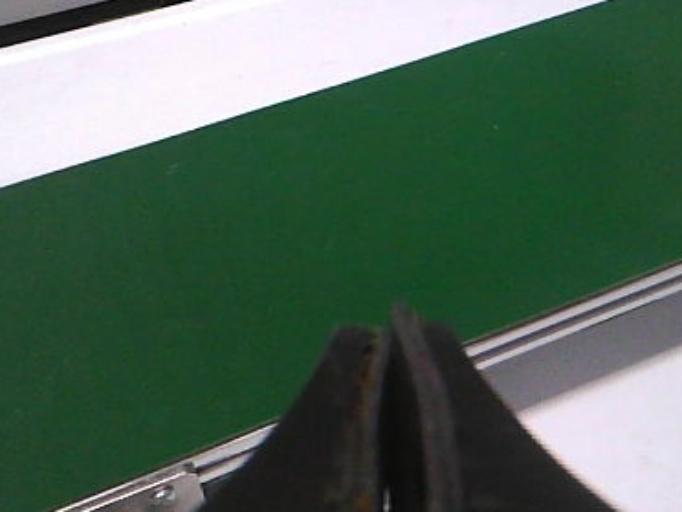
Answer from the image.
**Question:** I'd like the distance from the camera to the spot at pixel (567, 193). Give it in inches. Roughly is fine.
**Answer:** 14

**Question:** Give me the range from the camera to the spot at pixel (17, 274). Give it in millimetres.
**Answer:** 363

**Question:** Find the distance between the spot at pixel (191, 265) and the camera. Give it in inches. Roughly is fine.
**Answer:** 14

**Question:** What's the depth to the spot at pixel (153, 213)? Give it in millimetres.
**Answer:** 377

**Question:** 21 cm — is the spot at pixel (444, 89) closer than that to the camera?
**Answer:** no

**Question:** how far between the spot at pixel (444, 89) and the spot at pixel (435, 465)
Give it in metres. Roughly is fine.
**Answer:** 0.34

